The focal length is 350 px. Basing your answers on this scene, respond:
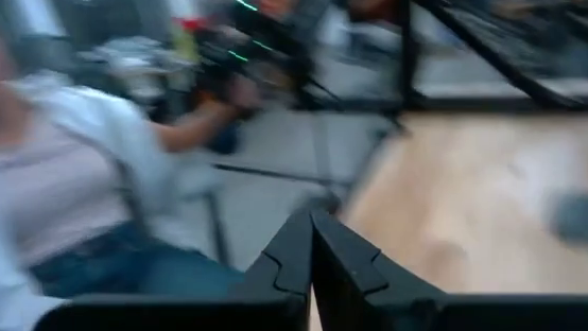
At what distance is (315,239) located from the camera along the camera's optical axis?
84mm

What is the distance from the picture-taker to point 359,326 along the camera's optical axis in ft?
0.20

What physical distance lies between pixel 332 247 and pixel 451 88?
78.2 cm

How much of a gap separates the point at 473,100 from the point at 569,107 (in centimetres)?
14.5

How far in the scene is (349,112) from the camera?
0.80m

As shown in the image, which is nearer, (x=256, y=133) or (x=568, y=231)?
(x=568, y=231)

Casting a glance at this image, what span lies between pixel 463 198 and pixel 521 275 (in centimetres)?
12.9

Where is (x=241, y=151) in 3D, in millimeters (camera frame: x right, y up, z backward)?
(-465, 126, -3008)

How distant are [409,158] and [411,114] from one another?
20.3cm

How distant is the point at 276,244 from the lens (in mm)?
77

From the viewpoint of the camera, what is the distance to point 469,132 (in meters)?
0.60

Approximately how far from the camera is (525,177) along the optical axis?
0.45 meters

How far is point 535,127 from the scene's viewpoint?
0.57 meters

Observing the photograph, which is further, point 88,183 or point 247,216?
point 247,216

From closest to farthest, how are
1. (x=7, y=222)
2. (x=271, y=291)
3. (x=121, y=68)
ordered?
(x=271, y=291), (x=7, y=222), (x=121, y=68)

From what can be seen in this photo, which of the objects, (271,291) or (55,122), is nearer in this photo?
(271,291)

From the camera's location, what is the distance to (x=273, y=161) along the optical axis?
266.6 cm

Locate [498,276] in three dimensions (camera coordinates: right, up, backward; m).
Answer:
(0.184, -0.100, -0.319)

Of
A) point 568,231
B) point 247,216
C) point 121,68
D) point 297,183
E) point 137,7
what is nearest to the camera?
point 568,231

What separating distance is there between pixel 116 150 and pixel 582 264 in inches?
31.69

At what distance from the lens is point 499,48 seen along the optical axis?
1.963ft

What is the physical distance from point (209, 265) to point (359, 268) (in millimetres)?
743

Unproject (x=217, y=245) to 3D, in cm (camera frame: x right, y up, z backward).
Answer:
(-21.7, -22.5, -95.8)
